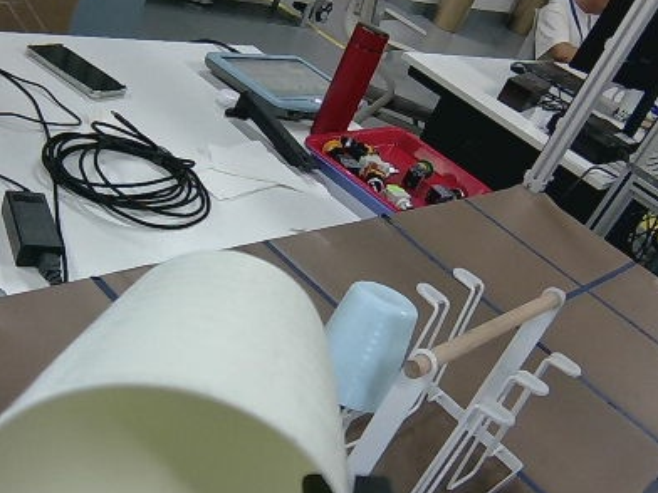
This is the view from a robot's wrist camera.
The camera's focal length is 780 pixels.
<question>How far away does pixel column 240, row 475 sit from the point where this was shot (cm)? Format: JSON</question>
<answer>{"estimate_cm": 18.2}</answer>
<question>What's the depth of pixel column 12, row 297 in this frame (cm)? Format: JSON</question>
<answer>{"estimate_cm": 66.8}</answer>
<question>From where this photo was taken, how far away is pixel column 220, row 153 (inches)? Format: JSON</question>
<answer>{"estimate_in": 48.4}</answer>
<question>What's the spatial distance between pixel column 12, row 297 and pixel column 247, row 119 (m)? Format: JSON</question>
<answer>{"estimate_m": 0.768}</answer>
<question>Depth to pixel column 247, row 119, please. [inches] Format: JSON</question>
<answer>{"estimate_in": 54.1}</answer>
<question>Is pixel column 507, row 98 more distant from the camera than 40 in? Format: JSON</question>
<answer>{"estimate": true}</answer>
